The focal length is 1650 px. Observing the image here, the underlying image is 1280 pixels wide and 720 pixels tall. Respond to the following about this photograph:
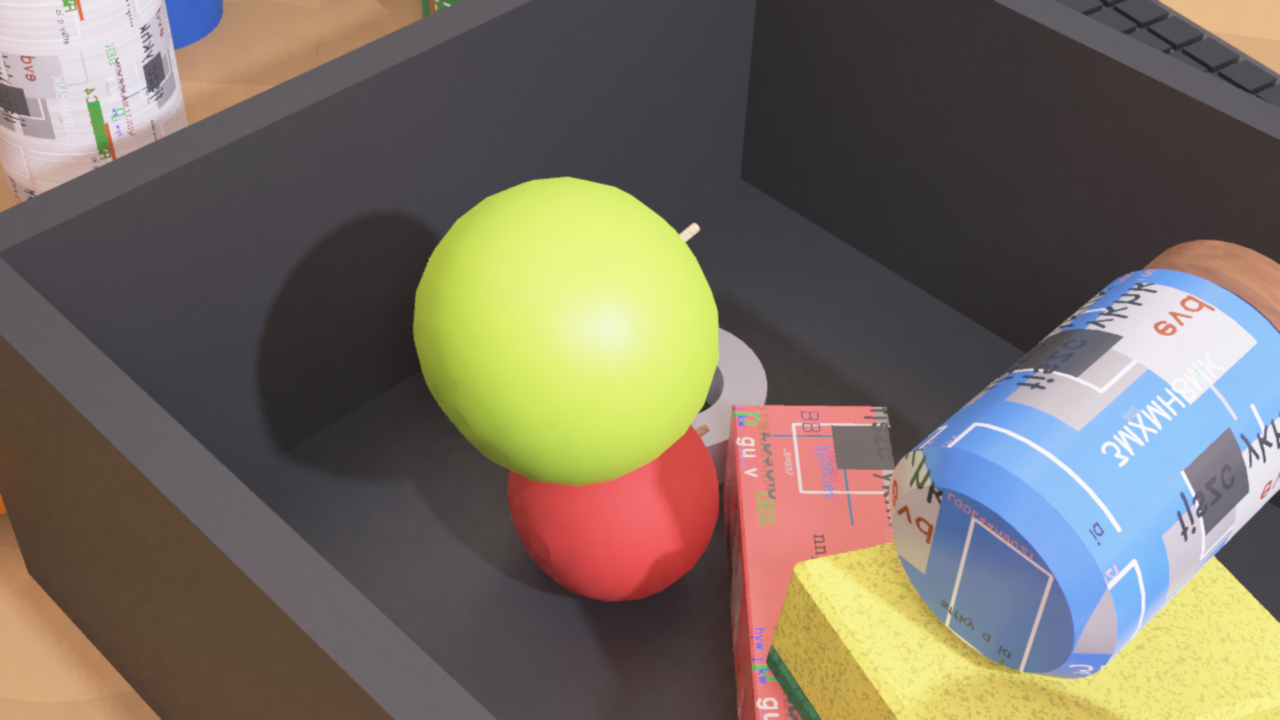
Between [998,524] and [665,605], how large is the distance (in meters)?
0.155

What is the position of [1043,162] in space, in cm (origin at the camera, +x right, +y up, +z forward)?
(12.4, 6.1, 50.7)

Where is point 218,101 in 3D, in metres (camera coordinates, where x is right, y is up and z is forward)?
(-0.165, 0.101, 0.648)

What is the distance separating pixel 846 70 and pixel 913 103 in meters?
0.028

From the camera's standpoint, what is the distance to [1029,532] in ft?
1.081

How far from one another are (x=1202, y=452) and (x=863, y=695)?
9.0cm

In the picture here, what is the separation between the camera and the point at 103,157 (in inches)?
22.41

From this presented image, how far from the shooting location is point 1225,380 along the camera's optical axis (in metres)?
0.352

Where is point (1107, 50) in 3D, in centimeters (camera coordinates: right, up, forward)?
(13.4, 8.9, 47.3)

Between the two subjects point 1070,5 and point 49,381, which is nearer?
point 49,381

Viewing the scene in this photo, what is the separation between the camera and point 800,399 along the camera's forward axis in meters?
0.532

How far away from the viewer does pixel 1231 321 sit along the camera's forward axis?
35.9 cm

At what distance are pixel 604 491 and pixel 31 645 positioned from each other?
0.167m

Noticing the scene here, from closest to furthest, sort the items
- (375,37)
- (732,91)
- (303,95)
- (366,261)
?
1. (303,95)
2. (366,261)
3. (732,91)
4. (375,37)

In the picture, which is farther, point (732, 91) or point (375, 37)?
point (375, 37)

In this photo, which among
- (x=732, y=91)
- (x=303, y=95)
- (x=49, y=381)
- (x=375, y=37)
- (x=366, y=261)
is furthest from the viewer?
(x=375, y=37)

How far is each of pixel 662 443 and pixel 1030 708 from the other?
0.341ft

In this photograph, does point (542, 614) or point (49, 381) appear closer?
point (49, 381)

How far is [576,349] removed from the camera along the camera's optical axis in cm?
37.3

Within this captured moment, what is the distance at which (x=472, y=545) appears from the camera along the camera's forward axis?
0.484 meters

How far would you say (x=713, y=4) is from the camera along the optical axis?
1.800 feet

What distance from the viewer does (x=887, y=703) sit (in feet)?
1.174

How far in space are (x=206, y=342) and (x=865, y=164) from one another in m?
0.232
